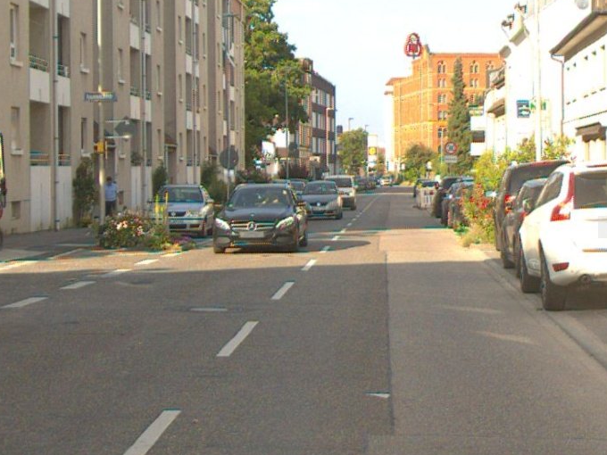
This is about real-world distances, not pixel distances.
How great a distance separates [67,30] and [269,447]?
4046 centimetres

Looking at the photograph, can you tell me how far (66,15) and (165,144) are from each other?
20.3m

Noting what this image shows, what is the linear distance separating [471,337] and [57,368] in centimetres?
434

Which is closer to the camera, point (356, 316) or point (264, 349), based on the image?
point (264, 349)

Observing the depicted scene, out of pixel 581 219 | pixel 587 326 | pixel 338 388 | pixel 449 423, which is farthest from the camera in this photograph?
pixel 581 219

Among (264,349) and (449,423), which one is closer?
(449,423)

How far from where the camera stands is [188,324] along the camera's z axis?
15278 millimetres

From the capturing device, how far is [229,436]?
8529mm

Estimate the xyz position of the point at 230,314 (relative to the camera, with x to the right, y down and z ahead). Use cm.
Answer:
(-81, 93, 1621)

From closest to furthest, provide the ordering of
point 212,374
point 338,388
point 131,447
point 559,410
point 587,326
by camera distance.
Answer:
point 131,447
point 559,410
point 338,388
point 212,374
point 587,326

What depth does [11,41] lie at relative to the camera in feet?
131

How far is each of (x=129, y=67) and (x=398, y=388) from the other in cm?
5073

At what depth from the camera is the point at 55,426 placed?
29.5 ft

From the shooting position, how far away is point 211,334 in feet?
46.8

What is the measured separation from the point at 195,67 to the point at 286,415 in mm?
69309

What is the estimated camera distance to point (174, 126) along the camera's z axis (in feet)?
230

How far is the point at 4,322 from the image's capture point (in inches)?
613

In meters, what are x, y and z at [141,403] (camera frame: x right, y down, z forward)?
(-1.09, 1.13, 9.76)

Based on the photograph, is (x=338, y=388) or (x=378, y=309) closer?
(x=338, y=388)

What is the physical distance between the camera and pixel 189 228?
38606mm

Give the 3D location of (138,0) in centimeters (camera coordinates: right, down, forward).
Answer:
(-688, -903, 6014)

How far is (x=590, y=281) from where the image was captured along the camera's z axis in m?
16.6

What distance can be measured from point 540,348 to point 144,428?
5346mm
